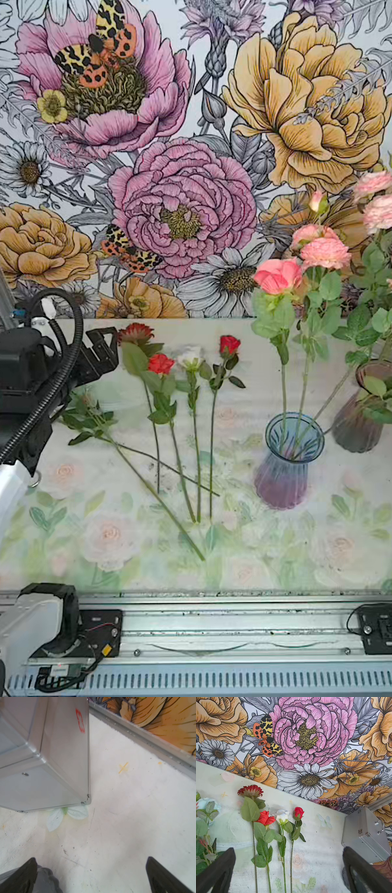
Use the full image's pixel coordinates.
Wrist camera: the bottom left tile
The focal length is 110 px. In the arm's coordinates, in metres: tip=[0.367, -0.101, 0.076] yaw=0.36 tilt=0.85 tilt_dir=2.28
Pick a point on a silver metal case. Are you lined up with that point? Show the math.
Silver metal case: at (22, 756)
Where the gripper would land, going straight down: (109, 853)
Error right in the image ~ -0.035 m
Error up in the image ~ 0.072 m
Image right, in the arm's axes = (cos(yaw), sin(yaw)) = (cos(0.36), sin(0.36)) = (0.936, 0.352)
Image up, in the arm's axes = (-sin(yaw), cos(yaw)) = (-0.352, 0.936)
Move = error right * image right + error up * image up = -0.035 * (0.936, 0.352) + 0.072 * (-0.352, 0.936) = (-0.058, 0.055) m
New position = tip + move = (0.367, -0.101) + (-0.058, 0.055) = (0.309, -0.046) m
Length of the move = sqrt((-0.058)**2 + 0.055**2) = 0.080 m
Lined up (within 0.02 m)? 0.080 >= 0.02, so no
